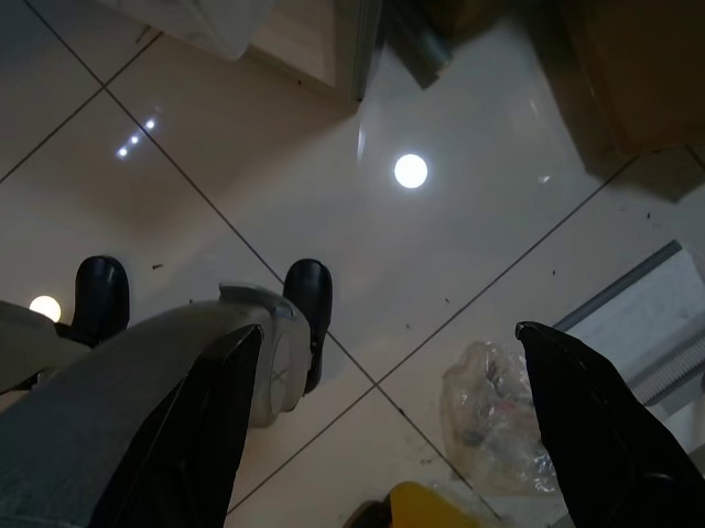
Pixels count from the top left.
| lens-to-point at [267, 246] distance | 61 cm |
| depth order the point at [227, 415] vs the point at [445, 35] - farther | the point at [445, 35] |
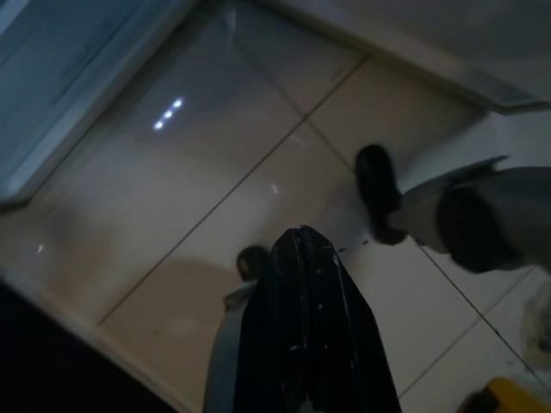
| lens-to-point at [178, 30] distance | 54 cm |
| depth order the point at [327, 268] vs the point at [431, 373] - farther | the point at [431, 373] |
